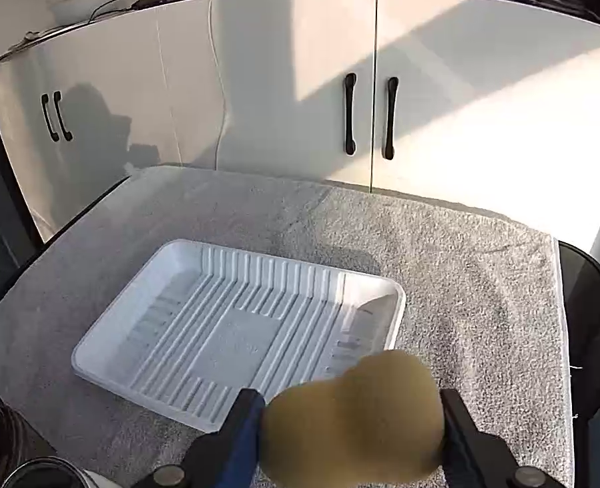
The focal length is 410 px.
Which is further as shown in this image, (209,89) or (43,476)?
(209,89)

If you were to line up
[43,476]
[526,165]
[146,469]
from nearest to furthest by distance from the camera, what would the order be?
[43,476] < [146,469] < [526,165]

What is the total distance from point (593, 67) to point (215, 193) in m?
0.567

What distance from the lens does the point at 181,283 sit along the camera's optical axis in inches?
17.56

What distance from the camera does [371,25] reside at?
50.7 centimetres

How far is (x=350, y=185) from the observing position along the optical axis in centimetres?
67.2

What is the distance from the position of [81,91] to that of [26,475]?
0.851 m

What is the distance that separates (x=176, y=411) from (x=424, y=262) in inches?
11.98

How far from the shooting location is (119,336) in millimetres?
383

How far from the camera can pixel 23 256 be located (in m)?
1.246

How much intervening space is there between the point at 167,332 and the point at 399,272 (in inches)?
9.92

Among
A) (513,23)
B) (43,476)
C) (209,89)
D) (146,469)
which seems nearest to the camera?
(43,476)

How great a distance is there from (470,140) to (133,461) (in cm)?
56.9

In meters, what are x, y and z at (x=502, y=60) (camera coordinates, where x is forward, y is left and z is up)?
(0.459, -0.259, 0.255)

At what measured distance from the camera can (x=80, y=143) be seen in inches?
34.66

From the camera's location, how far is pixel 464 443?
8.1 cm

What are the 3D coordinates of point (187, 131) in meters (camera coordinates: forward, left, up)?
(0.740, 0.216, 0.215)

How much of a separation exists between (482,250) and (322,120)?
0.321m

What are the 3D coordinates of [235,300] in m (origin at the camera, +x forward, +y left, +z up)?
(0.419, 0.068, -0.058)

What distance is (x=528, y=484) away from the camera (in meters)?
0.061

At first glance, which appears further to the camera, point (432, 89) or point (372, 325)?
point (432, 89)

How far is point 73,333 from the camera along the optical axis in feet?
1.310

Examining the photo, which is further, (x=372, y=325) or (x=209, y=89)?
(x=209, y=89)
